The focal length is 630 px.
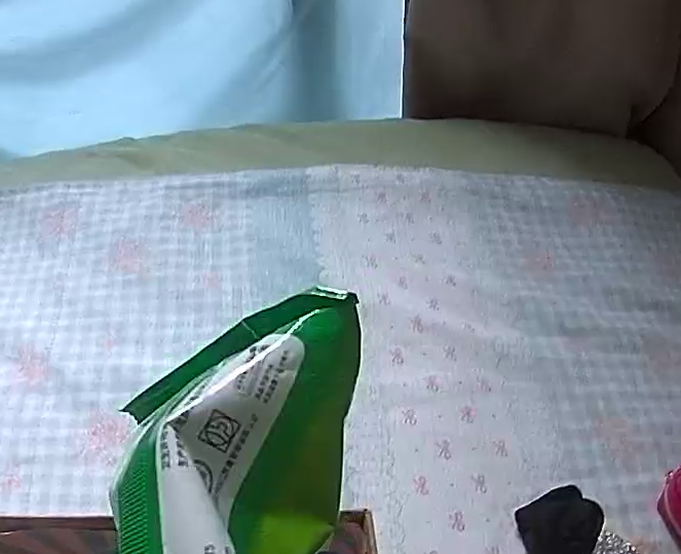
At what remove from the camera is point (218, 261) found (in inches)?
24.36

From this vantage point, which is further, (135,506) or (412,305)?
(412,305)

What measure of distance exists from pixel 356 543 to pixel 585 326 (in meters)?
0.34

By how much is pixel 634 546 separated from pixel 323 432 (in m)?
0.43

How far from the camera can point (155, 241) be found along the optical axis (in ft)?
2.09

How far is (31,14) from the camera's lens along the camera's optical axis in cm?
82.6

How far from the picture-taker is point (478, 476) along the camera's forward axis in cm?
47.2

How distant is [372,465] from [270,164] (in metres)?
0.39

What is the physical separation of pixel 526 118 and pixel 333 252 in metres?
0.41

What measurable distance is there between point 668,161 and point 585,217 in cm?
27.1

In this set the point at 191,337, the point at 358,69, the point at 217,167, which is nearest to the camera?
the point at 191,337

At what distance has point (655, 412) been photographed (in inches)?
20.27

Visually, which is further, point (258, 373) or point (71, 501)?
point (71, 501)

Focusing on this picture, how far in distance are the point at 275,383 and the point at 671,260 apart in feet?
2.18

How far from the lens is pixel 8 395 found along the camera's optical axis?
0.50 meters

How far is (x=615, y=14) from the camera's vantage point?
0.70 metres

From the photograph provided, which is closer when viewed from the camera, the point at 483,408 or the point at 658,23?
the point at 483,408

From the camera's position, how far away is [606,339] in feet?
1.87

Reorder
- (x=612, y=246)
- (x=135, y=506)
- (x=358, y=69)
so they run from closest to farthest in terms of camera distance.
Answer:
(x=135, y=506), (x=612, y=246), (x=358, y=69)

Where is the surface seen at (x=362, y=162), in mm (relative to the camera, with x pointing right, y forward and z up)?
(28, 733, 134)

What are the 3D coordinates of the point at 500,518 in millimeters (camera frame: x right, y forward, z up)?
(128, 447, -176)

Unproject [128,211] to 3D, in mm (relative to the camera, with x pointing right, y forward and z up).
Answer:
(-228, 667, 78)

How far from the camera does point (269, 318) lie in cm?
13.4
